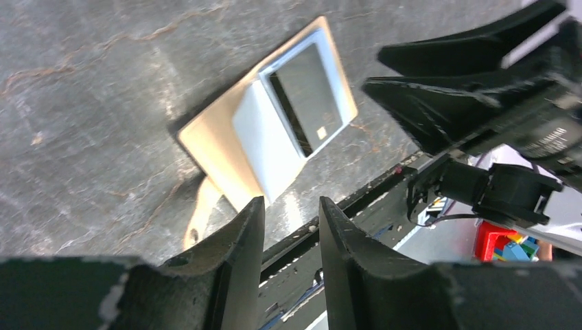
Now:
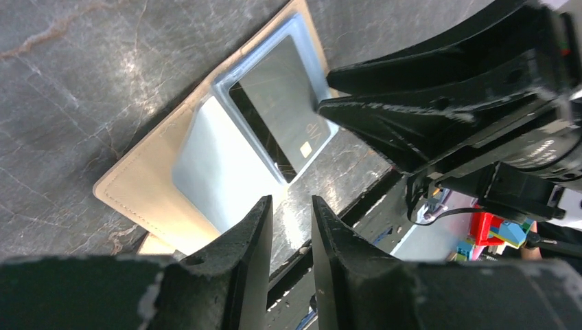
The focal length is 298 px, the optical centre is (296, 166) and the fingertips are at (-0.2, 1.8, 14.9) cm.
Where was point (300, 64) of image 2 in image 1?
[320, 65]
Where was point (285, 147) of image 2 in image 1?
[305, 127]
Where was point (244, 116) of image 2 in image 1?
[279, 98]
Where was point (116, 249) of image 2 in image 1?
[178, 183]
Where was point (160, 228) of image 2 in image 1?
[213, 173]
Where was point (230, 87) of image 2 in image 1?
[270, 75]
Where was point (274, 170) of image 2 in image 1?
[295, 145]
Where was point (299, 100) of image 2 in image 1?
[318, 92]
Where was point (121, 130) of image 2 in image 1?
[197, 95]
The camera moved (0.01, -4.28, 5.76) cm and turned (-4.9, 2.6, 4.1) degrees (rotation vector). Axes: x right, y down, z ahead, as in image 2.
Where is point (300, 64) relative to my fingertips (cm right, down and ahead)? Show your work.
Match in image 1: (320, 65)
Lens distortion: small
With the camera's turn undone = (320, 65) rotated by (4.9, -2.6, -4.1) degrees = (299, 35)
Shift in y = 35 - 64 = -29 px
Pixels from centre = 35 - 166 = -131 px
Depth = (focal length * move down - pixels from centre * move ahead) / shift = (298 * (-4.28) - (-131) * 5.76) / (-29) = (-1275.44 - (-754.56)) / (-29) = -520.88 / (-29) = 18.0 cm
Right of the camera = (x - centre x) * depth / focal length = (300 - 296) * 18.0 / 298 = 0.2 cm
Down from the camera = (y - centre y) * depth / focal length = (64 - 166) * 18.0 / 298 = -6.2 cm
Offset = (right, down, depth) - fingertips = (0.2, -6.2, 18.0) - (-0.2, 1.8, 14.9) = (0.4, -8.0, 3.1) cm
Would closing now pinch that exact spot? no
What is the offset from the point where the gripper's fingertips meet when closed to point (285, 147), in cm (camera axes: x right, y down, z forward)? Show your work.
Match in image 1: (305, 127)
Lens distortion: small
With the camera's turn undone = (305, 127) rotated by (4.9, -2.6, -4.1) degrees = (288, 101)
Shift in y = 101 - 147 = -46 px
Pixels from centre = 101 - 166 = -65 px
Depth = (focal length * move down - pixels from centre * move ahead) / shift = (298 * (-4.28) - (-65) * 5.76) / (-46) = (-1275.44 - (-374.4)) / (-46) = -901.04 / (-46) = 19.6 cm
Right of the camera = (x - centre x) * depth / focal length = (285 - 296) * 19.6 / 298 = -0.7 cm
Down from the camera = (y - centre y) * depth / focal length = (147 - 166) * 19.6 / 298 = -1.2 cm
Offset = (right, down, depth) - fingertips = (-0.7, -1.2, 19.6) - (-0.2, 1.8, 14.9) = (-0.5, -3.0, 4.7) cm
Would closing now pinch that exact spot? no
